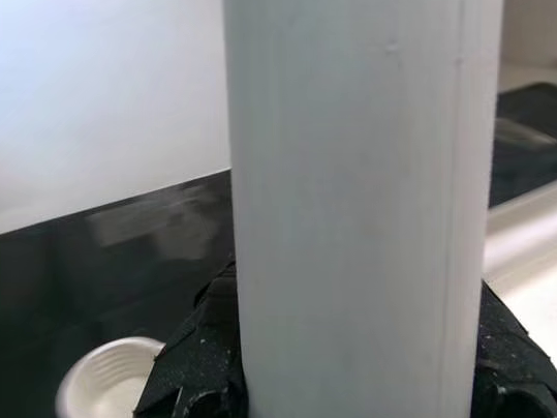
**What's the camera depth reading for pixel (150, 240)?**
390 mm

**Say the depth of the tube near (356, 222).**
52 mm

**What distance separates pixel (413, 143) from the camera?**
52 mm

